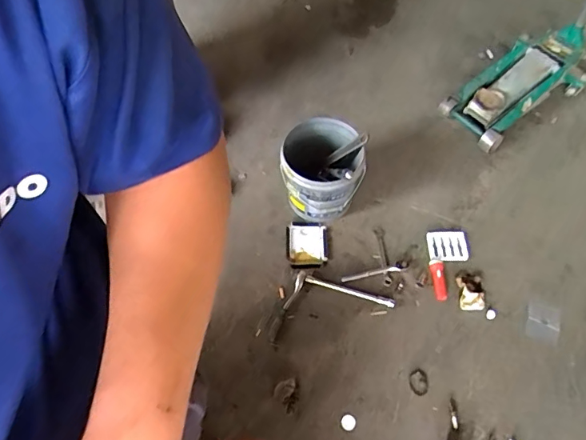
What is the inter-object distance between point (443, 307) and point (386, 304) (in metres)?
0.175

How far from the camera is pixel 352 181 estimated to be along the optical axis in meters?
1.440

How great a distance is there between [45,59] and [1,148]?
46mm

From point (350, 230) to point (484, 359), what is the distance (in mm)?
581

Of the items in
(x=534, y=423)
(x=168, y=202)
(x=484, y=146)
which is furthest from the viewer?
(x=484, y=146)

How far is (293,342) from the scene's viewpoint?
1466 millimetres

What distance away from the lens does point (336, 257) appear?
5.303ft

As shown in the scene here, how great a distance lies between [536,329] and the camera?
148.3cm

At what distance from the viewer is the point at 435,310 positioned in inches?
59.04

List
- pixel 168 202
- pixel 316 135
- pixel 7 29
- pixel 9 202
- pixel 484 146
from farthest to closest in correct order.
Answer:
pixel 484 146 → pixel 316 135 → pixel 168 202 → pixel 9 202 → pixel 7 29

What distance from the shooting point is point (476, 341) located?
4.788 ft

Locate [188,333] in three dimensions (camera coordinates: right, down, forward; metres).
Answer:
(-0.066, 0.072, 0.307)

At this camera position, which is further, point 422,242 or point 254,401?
point 422,242

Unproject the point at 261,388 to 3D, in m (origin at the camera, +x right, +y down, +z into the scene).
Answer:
(-0.088, 0.476, 1.371)

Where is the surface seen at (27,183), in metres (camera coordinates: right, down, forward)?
(-0.132, -0.018, 0.243)

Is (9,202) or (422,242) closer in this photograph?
(9,202)

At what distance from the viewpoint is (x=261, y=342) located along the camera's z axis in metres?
1.468

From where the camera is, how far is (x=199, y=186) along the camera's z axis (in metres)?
0.348

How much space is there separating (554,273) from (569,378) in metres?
0.328

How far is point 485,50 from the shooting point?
1.913 metres

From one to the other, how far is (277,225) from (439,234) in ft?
1.784

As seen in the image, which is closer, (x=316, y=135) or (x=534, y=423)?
(x=534, y=423)

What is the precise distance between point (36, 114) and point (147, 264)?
4.75 inches
